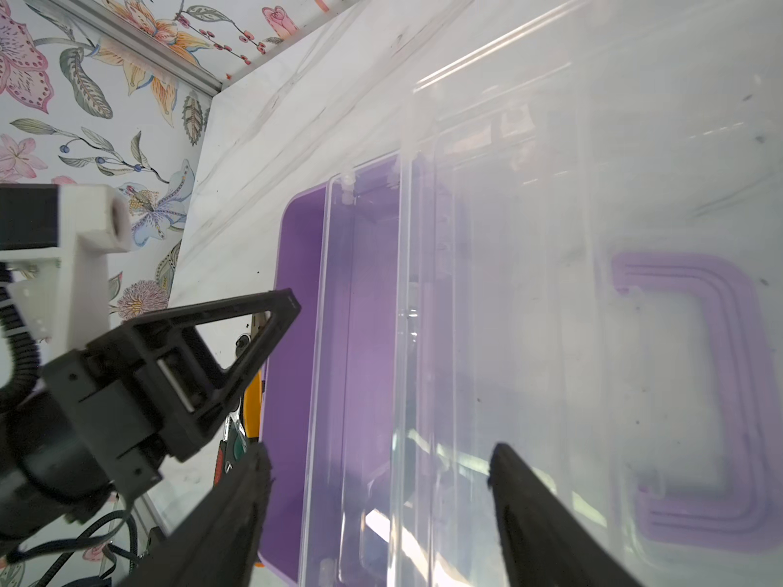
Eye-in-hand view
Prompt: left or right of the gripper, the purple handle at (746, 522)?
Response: right

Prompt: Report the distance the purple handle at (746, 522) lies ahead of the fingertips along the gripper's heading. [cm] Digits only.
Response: 2.0

